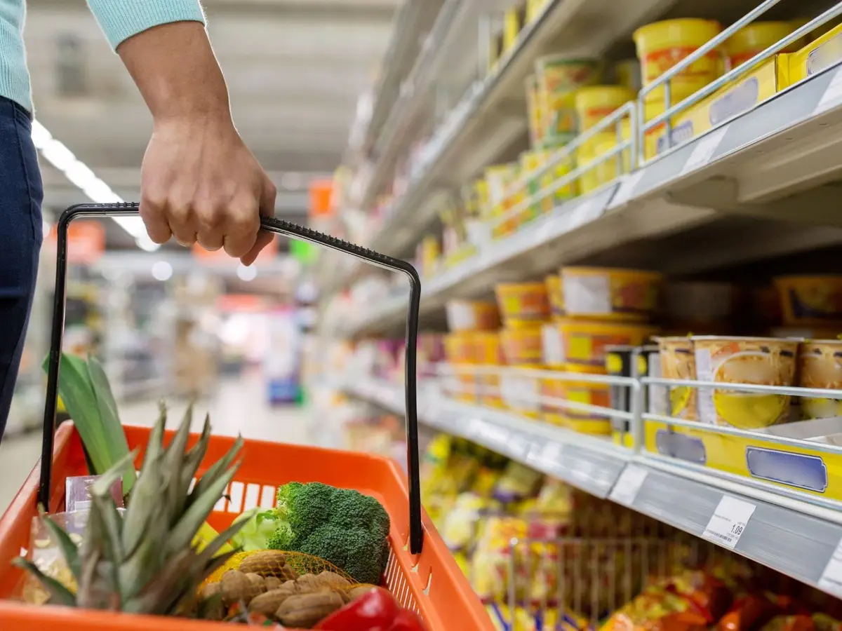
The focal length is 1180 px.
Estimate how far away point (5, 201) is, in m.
1.193
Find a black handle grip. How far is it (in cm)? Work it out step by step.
Location: (266, 226)
Edges: (55, 314), (415, 364)
Size in the image = sqrt((415 - 55)^2 + (364 - 314)^2) = 363 px
True size: about 35.4 cm
Depth = focal length * true size / size in the image = 1180 * 35.4 / 363 = 115.1 cm
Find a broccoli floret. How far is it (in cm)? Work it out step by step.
Location: (333, 527)
Edges: (278, 502), (388, 552)
Size in the image = sqrt((388 - 278)^2 + (552 - 502)^2) = 121 px
True size: about 12.6 cm
Depth = focal length * true size / size in the image = 1180 * 12.6 / 121 = 122.9 cm
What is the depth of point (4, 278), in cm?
118.8
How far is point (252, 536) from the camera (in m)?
1.266
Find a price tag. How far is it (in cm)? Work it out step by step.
Location: (728, 521)
Edges: (715, 541), (742, 500)
Size in the image = sqrt((742 - 715)^2 + (541 - 500)^2) = 49 px
True size: about 4.8 cm
Depth = focal length * true size / size in the image = 1180 * 4.8 / 49 = 115.6 cm
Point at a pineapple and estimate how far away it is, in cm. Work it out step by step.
Location: (148, 531)
Edges: (84, 607), (237, 437)
Size in the image = sqrt((237 - 84)^2 + (607 - 437)^2) = 229 px
True size: about 18.2 cm
Depth = focal length * true size / size in the image = 1180 * 18.2 / 229 = 93.8 cm
